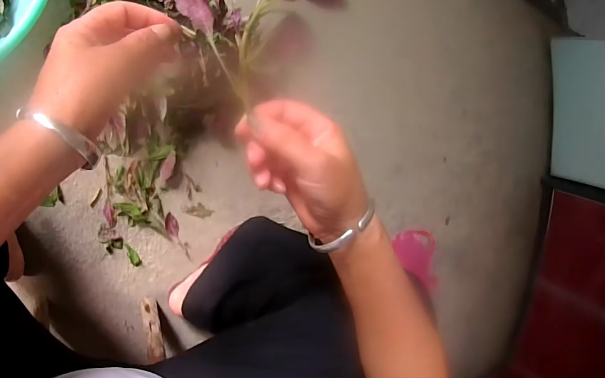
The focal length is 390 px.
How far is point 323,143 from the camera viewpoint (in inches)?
10.99

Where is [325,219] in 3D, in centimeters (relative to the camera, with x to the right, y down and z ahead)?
(1.7, 2.2, 29.0)

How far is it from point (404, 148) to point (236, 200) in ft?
1.50

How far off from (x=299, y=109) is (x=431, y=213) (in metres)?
0.84

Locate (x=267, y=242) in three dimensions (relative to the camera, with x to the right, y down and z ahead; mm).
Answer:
(-50, 77, 557)

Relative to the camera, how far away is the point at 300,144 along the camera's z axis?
0.881 ft

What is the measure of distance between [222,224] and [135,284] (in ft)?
0.64

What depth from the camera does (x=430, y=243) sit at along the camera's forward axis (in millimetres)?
1022

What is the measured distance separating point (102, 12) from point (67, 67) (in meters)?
0.05

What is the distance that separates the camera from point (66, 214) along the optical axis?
1.798 feet

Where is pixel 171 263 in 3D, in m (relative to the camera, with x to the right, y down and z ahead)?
(-0.233, 0.132, 0.662)

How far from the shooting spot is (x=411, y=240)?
3.107ft

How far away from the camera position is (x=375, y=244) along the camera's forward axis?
29.6 centimetres

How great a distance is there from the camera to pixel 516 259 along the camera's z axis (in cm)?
134.2

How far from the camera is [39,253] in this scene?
52.9 centimetres

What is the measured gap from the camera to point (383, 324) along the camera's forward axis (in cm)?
31.3
